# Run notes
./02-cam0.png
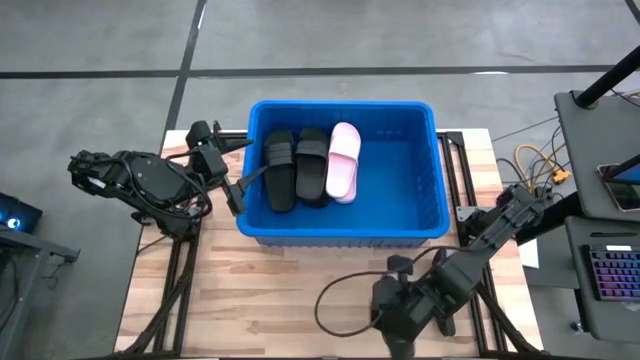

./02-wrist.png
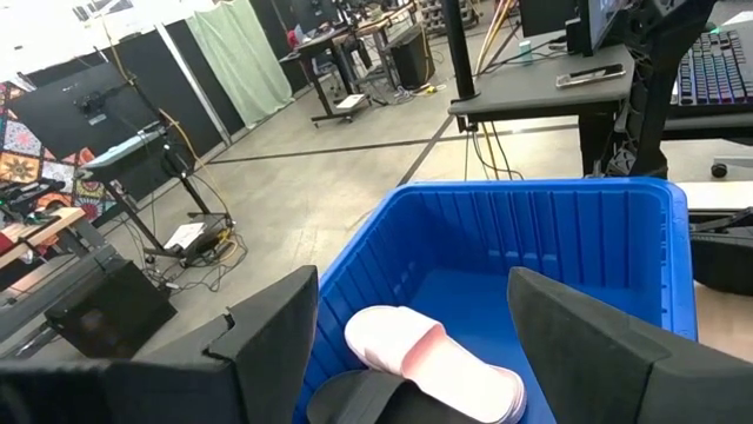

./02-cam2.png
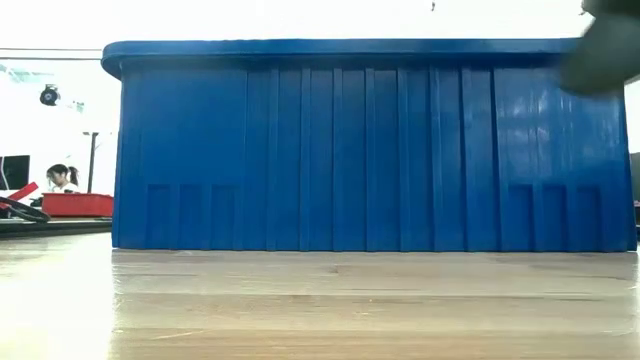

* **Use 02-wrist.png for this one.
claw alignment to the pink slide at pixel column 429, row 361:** 6 cm right, 31 cm down
